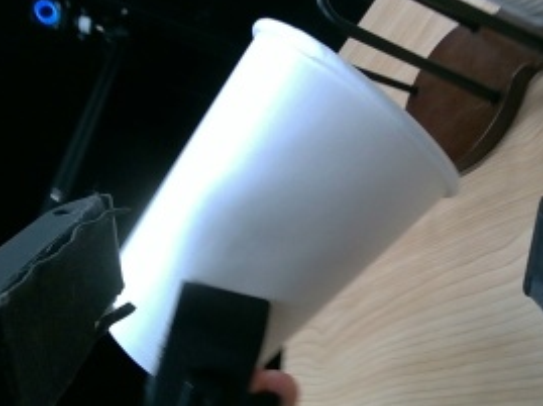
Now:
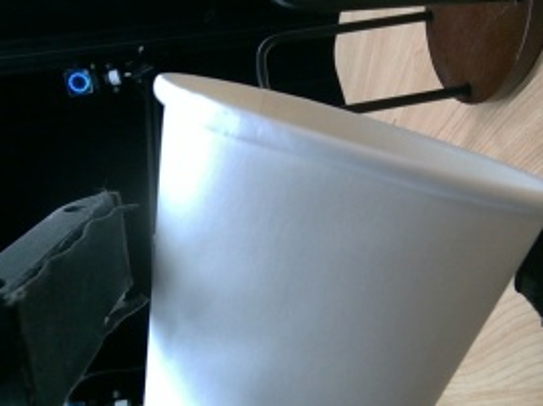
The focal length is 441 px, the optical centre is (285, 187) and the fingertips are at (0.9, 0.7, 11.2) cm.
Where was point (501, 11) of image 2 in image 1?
[476, 106]
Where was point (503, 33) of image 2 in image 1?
[470, 124]
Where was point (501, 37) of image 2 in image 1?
[467, 126]
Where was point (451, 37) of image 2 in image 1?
[427, 113]
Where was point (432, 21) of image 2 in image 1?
[416, 95]
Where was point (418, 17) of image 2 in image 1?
[405, 88]
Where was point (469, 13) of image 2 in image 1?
[449, 99]
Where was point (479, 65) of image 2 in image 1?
[442, 141]
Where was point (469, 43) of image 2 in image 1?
[440, 122]
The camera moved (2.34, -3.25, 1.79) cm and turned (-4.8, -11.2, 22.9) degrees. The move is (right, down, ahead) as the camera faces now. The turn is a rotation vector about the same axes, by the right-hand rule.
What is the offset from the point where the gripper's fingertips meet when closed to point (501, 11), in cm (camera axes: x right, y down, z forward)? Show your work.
Match in image 1: (476, 106)
Lens distortion: small
Corrected for the turn = (476, 106) rotated by (4.8, 11.2, -22.9) degrees = (531, -39)
Parallax in y = -39 - 11 = -50 px
Pixels from centre = -39 - 187 = -226 px
Depth = (focal length * move down - pixels from centre * move ahead) / parallax = (441 * (-3.25) - (-226) * 1.79) / (-50) = (-1433.25 - (-404.54)) / (-50) = -1028.71 / (-50) = 20.6 cm
Right of the camera = (x - centre x) * depth / focal length = (501 - 285) * 20.6 / 441 = 10.1 cm
Down from the camera = (y - centre y) * depth / focal length = (11 - 187) * 20.6 / 441 = -8.2 cm
Offset = (right, down, depth) - fingertips = (10.1, -8.2, 20.6) - (0.9, 0.7, 11.2) = (9.2, -8.9, 9.4) cm
If I closed now, would that point be between the fingertips? no
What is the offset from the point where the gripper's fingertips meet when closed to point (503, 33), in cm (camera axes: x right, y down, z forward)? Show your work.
Match in image 1: (470, 124)
Lens distortion: small
Corrected for the turn = (470, 124) rotated by (4.8, 11.2, -22.9) degrees = (531, -17)
Parallax in y = -17 - 33 = -50 px
Pixels from centre = -17 - 187 = -204 px
Depth = (focal length * move down - pixels from centre * move ahead) / parallax = (441 * (-3.25) - (-204) * 1.79) / (-50) = (-1433.25 - (-365.16)) / (-50) = -1068.09 / (-50) = 21.4 cm
Right of the camera ~ 10.7 cm
Down from the camera ~ -7.6 cm
Offset = (right, down, depth) - fingertips = (10.7, -7.6, 21.4) - (0.9, 0.7, 11.2) = (9.8, -8.3, 10.2) cm
If I closed now, would that point be between the fingertips? no
